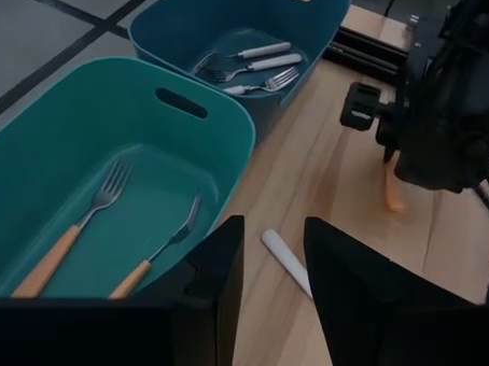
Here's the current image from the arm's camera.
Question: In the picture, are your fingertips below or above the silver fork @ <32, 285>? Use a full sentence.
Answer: The fingertips appear above the silver fork @ <32, 285> in the picture.

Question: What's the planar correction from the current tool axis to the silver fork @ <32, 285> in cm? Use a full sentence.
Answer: The alignment correction needed for the silver fork @ <32, 285> in the gripper's own frame is 20.8 cm left and 14.6 cm down.

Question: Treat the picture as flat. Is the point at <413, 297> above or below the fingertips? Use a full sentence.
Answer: In the picture, the point at <413, 297> is below the fingertips.

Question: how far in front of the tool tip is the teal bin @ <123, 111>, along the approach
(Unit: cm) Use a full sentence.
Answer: Depth-wise, along the approach, the teal bin @ <123, 111> lies in front of the fingers by 28.2 cm.

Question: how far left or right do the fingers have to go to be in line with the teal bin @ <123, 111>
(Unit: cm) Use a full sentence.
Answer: The left-right offset of the teal bin @ <123, 111> with respect to the end effector is 14.8 cm left.

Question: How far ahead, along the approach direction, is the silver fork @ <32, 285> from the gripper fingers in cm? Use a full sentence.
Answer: The along-axis distance from the fingertips to the silver fork @ <32, 285> works out to 16.4 cm.

